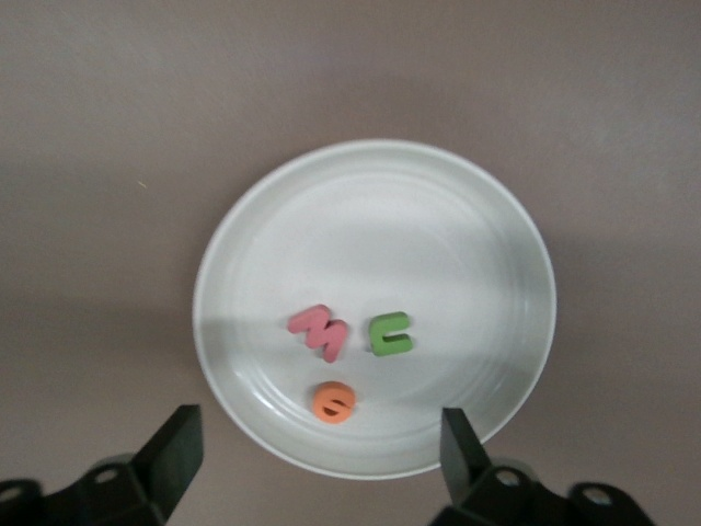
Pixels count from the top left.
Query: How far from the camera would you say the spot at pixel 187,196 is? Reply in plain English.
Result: It's 23.5 centimeters away.
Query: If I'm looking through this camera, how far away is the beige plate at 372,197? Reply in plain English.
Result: 23.3 centimeters from the camera.
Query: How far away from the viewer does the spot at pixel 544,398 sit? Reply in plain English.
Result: About 27.6 centimeters.
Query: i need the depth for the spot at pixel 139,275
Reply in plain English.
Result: It's roughly 24.5 centimeters from the lens.
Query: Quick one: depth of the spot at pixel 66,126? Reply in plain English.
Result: 22.3 centimeters.
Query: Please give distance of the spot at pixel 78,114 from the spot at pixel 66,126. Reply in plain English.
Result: About 0.9 centimeters.
